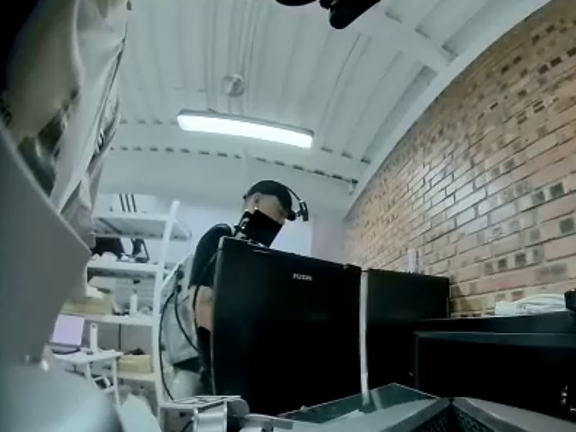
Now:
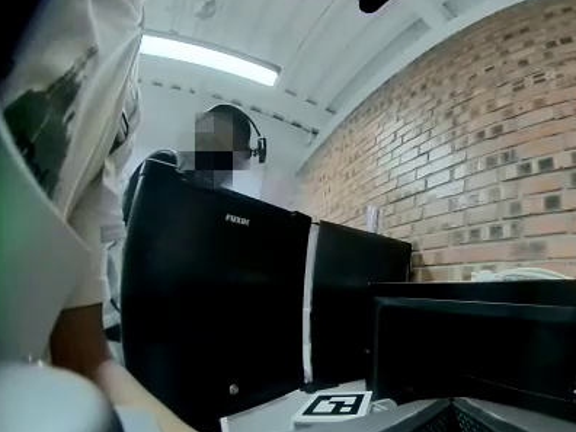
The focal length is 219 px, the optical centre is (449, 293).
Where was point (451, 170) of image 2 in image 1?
[475, 208]
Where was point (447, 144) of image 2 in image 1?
[468, 184]
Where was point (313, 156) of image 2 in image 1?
[356, 203]
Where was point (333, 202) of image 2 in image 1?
[379, 245]
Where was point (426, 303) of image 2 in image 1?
[453, 335]
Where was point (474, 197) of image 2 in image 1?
[498, 229]
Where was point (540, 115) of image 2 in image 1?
[545, 143]
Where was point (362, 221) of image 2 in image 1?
[405, 261]
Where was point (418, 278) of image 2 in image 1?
[456, 309]
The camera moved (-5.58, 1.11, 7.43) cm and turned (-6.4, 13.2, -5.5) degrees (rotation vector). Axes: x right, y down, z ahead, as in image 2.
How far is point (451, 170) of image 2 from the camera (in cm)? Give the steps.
Match in image 1: (475, 208)
Lens distortion: too large to triangulate
Estimated depth ≈ 73.0 cm
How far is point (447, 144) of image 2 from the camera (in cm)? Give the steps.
Match in image 1: (468, 184)
Lens distortion: too large to triangulate
Estimated depth ≈ 74.7 cm
